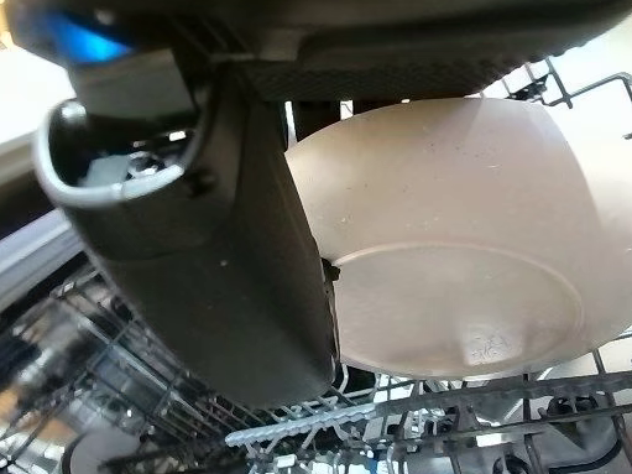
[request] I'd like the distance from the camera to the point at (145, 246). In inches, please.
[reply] about 2.5 in
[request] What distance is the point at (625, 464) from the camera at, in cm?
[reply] about 17.4 cm
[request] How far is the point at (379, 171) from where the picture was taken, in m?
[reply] about 0.101 m
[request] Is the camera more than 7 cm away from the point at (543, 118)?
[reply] yep
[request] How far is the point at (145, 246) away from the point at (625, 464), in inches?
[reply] about 9.5 in
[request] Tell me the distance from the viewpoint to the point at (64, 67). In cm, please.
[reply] about 5.7 cm
